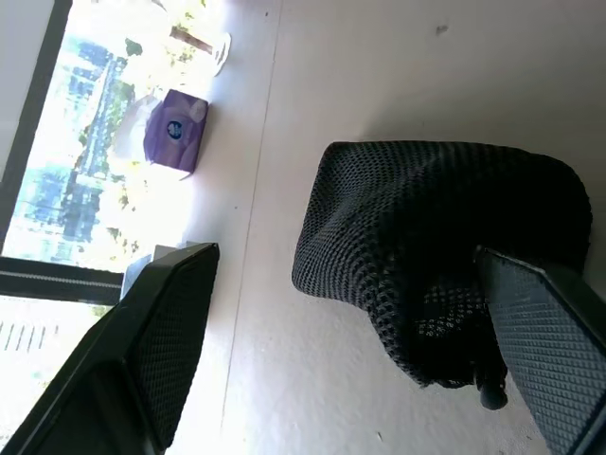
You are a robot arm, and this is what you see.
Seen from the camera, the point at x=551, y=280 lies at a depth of 7.0 centimetres.
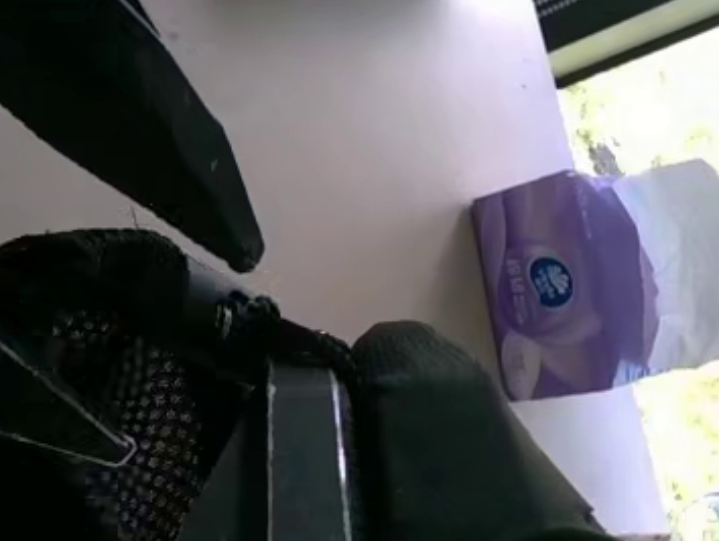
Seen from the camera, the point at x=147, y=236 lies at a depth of 9.9 centimetres.
